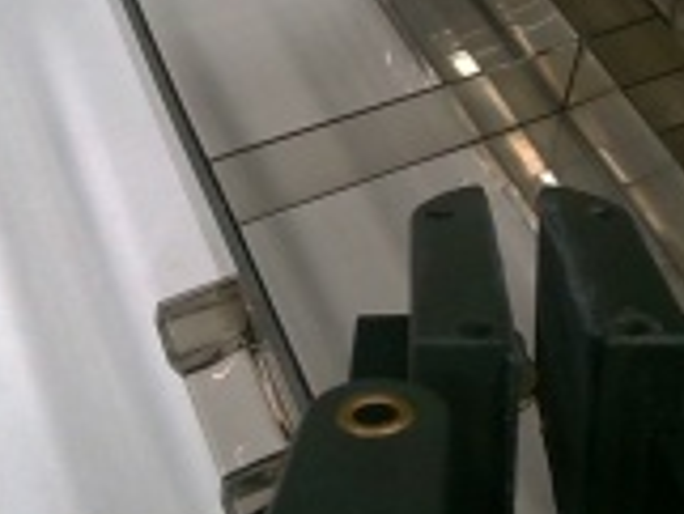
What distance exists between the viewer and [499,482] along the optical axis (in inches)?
3.05

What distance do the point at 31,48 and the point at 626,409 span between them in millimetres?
177

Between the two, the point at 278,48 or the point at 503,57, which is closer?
the point at 503,57

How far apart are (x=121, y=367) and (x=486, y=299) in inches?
4.17

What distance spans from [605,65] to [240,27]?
0.103 metres

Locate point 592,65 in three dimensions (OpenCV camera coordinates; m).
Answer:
(0.042, -0.032, 0.149)

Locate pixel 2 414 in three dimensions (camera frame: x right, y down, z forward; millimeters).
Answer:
(-58, 27, 167)

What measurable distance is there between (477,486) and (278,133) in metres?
0.136

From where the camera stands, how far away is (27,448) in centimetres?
16.4

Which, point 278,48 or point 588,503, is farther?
point 278,48

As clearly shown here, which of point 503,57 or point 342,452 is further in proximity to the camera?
point 503,57

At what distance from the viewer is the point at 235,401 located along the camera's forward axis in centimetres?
11.7

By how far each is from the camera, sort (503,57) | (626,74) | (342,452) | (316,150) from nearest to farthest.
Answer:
(342,452)
(626,74)
(503,57)
(316,150)

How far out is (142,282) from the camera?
0.182 meters

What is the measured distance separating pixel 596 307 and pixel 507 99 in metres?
0.111

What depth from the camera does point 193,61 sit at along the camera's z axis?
0.699ft

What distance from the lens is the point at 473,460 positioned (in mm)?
77

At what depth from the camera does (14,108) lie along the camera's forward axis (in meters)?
0.204

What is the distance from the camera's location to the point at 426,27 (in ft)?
0.670

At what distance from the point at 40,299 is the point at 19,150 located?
0.037 m

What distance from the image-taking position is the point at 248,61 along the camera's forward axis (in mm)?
214

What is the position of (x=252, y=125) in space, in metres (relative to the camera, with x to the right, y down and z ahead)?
(-0.019, -0.029, 0.203)

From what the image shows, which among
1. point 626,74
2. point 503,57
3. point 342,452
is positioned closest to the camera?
point 342,452
